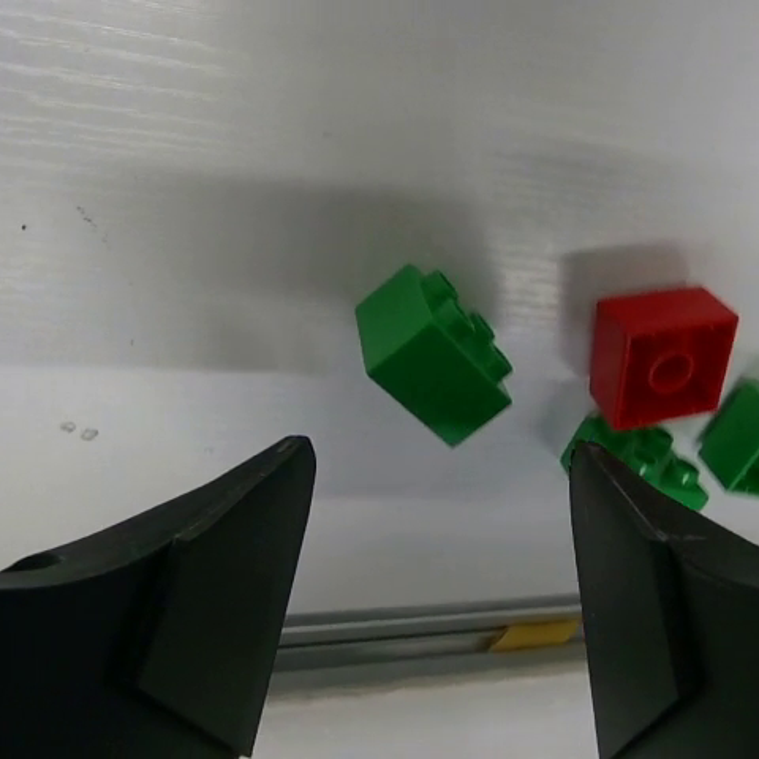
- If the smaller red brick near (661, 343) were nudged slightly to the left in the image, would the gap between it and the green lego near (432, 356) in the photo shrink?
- yes
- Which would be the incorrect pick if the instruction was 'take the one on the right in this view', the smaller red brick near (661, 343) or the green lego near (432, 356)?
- the green lego
